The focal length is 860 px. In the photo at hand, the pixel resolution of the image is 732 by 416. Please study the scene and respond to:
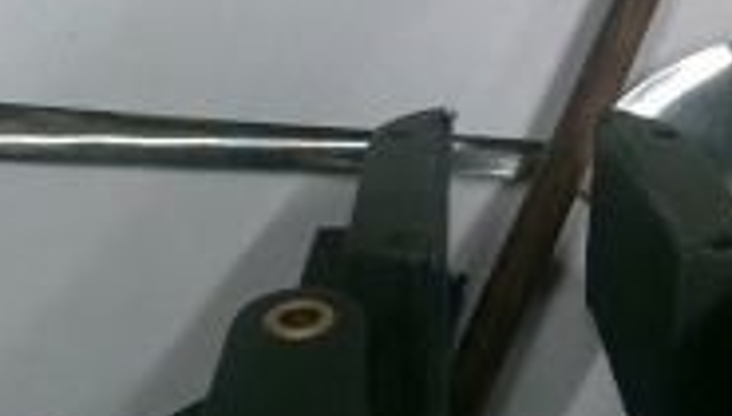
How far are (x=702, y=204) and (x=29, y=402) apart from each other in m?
0.079

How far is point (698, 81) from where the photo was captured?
0.329ft

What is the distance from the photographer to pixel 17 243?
0.113 meters

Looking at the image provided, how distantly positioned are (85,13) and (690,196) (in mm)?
88

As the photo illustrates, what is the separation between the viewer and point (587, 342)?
109mm

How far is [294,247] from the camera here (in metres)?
0.113

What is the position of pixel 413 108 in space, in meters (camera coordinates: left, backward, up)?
(-0.007, -0.119, 0.014)

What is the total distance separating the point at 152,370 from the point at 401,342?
0.144 feet

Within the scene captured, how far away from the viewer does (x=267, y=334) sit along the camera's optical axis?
0.221 ft

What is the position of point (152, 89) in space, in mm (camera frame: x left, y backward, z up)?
(29, -120, 16)

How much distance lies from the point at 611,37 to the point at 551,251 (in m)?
0.034

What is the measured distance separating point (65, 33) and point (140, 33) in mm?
10

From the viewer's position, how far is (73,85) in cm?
12.0

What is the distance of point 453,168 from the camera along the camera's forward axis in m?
0.116

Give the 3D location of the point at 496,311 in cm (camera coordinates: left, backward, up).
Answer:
(-1.7, -10.9, -1.3)

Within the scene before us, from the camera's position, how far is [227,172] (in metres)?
0.116

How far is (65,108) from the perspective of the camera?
0.119 metres

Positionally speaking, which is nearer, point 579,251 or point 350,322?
point 350,322

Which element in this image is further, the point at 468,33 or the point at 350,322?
the point at 468,33
